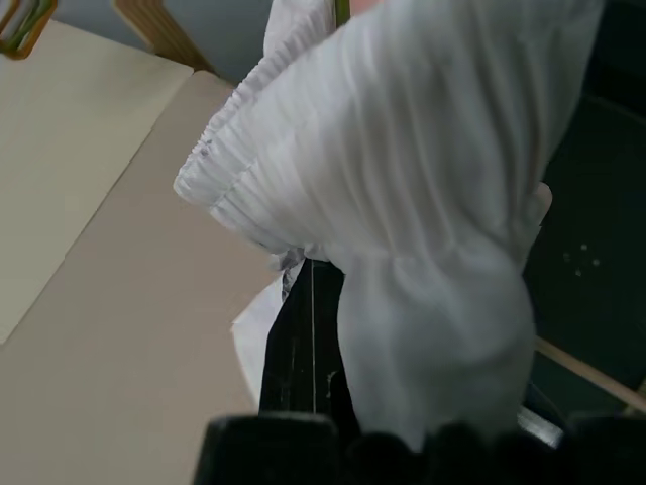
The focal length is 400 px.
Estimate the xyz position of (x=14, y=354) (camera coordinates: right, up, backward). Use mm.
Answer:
(-308, -116, -400)

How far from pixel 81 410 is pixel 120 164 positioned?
262 millimetres

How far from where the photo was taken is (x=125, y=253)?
0.403 metres

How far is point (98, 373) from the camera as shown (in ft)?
1.167

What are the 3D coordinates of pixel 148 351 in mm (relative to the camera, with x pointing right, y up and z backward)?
(-148, -97, -347)

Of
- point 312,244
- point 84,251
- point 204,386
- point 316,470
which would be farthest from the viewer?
point 84,251

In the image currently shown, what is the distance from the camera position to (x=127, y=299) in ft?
1.240

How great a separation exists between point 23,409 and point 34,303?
10.7cm

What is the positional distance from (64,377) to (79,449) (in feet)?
0.228

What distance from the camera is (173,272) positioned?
0.371 meters

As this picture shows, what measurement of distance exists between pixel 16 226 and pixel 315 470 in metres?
0.565

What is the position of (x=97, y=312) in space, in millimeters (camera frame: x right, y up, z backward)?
(-214, -70, -385)

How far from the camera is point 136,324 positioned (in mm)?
362

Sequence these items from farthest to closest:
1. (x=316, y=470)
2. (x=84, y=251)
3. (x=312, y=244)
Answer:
(x=84, y=251) > (x=312, y=244) > (x=316, y=470)

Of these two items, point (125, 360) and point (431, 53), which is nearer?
point (431, 53)

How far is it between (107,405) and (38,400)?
0.084 meters

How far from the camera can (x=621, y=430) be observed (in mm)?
53

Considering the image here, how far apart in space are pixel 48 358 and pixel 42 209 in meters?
0.187

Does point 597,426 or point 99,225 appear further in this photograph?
point 99,225

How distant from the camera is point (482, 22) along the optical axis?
0.311ft

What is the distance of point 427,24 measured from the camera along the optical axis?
9.4cm

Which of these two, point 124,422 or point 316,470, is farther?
point 124,422

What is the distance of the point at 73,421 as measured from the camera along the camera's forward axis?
0.345 meters
